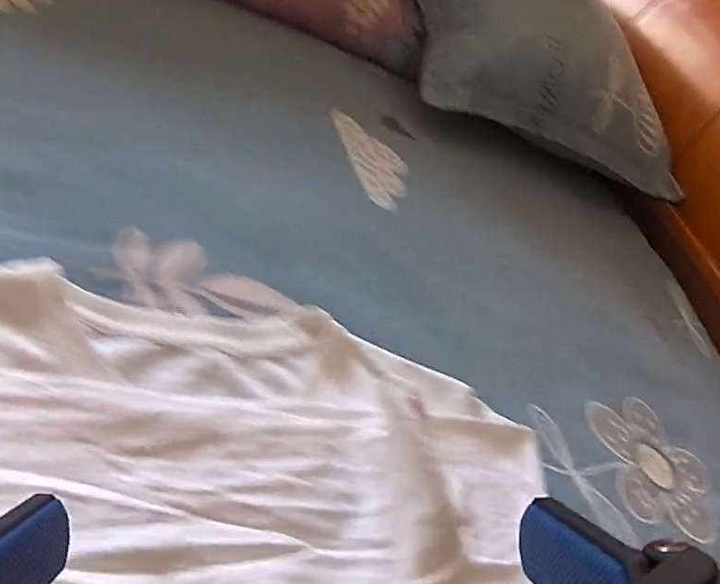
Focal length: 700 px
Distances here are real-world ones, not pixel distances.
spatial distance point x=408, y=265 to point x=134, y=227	21.9 cm.
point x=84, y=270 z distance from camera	35.1 cm.
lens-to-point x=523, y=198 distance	77.3 cm.
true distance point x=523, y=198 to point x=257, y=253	42.5 cm.
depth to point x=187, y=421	31.3 cm.
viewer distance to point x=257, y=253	44.0 cm.
